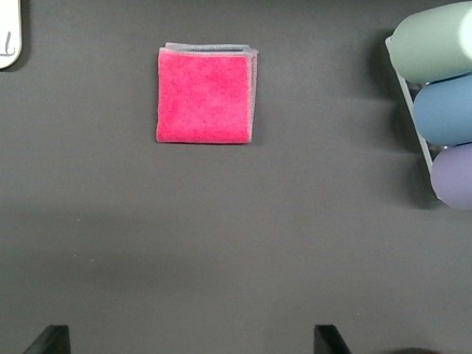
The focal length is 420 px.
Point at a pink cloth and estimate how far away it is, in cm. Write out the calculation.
Pixel: (206, 83)
Edges: (205, 142), (208, 46)
Size in pixels = √((208 − 205)² + (142 − 46)²) = 96 px
Physical size ≈ 11.8 cm
Depth = focal length × physical size / size in pixels = 420 × 11.8 / 96 = 51.6 cm
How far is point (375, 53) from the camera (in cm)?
51.7
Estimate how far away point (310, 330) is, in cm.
59.3
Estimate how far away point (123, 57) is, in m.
0.527
